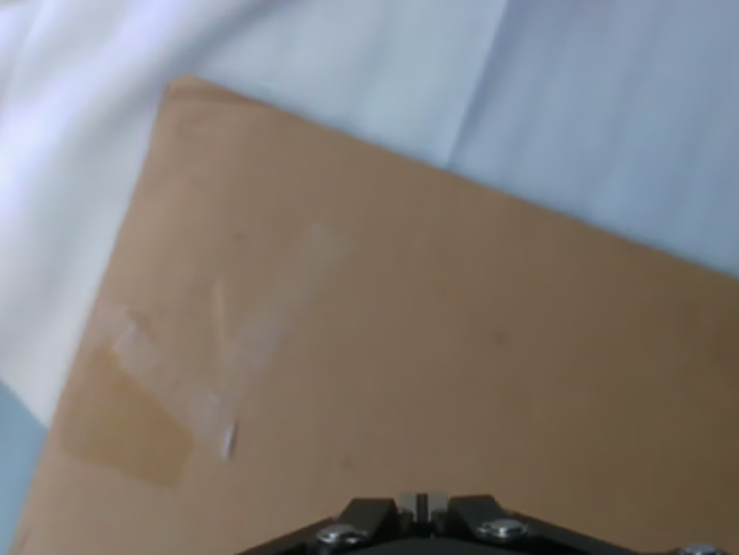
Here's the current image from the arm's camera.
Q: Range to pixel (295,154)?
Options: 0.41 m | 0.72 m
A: 0.41 m
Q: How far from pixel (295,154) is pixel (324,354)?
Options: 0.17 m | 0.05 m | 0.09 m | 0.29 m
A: 0.09 m
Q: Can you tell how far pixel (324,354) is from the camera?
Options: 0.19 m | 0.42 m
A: 0.42 m
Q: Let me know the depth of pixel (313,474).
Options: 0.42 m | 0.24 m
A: 0.42 m
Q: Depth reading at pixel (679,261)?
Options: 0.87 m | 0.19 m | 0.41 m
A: 0.41 m
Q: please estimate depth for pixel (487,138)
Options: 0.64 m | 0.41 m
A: 0.41 m
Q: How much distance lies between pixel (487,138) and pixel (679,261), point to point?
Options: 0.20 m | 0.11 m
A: 0.11 m
